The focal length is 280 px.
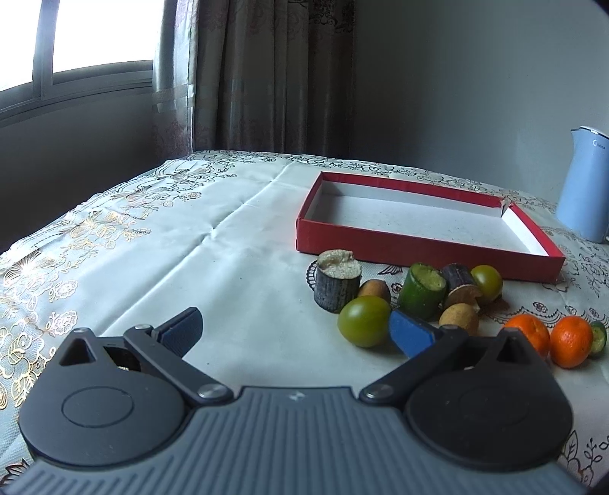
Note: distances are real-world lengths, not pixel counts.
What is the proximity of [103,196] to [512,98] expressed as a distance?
1319 mm

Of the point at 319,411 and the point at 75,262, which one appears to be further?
the point at 75,262

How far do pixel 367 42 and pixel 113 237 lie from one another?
1330 millimetres

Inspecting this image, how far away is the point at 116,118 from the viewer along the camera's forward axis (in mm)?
654

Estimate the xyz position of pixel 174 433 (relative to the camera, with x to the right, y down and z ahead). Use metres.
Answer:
(-0.025, 0.039, 0.044)

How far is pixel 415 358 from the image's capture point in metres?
0.073

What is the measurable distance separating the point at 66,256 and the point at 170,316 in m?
0.177

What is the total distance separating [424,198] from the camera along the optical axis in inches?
15.49

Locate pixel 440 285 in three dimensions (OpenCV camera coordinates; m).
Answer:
(0.107, 0.033, 0.189)

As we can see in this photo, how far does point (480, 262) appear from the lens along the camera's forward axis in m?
0.231

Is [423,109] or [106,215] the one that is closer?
[106,215]

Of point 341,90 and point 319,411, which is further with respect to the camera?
point 341,90

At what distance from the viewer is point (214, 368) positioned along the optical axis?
15.2cm

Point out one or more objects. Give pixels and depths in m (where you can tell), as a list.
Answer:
- dark sugarcane stub [337, 283]: 0.196 m
- embroidered tablecloth [152, 243]: 0.275 m
- shallow red box [426, 251]: 0.240 m
- smaller green fruit [486, 281]: 0.196 m
- small brown fruit [459, 319]
- large green fruit [364, 321]: 0.161 m

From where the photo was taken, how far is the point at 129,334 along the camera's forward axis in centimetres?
8.4

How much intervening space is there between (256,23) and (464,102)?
850 mm

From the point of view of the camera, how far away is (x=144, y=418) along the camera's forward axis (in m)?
0.046

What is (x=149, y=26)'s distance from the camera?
62.3cm
